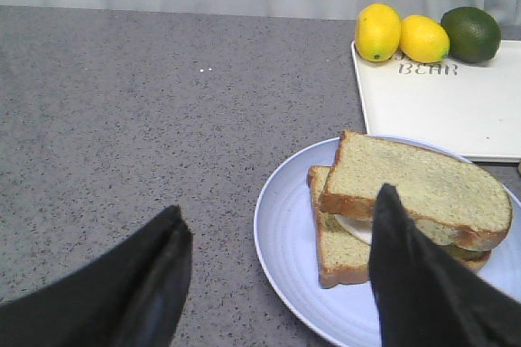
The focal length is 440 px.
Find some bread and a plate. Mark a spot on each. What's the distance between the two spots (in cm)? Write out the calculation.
Bread: at (456, 201), depth: about 34.1 cm
Plate: at (339, 314), depth: about 32.4 cm
Difference across the image: about 12.1 cm
Depth difference = 34.1 - 32.4 = 1.7 cm
Distance = sqrt(difference across the image^2 + depth difference^2) = sqrt(12.1^2 + 1.7^2) = 12.2 cm
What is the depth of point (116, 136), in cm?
47.3
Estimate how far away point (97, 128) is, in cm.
48.3
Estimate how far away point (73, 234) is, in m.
0.372
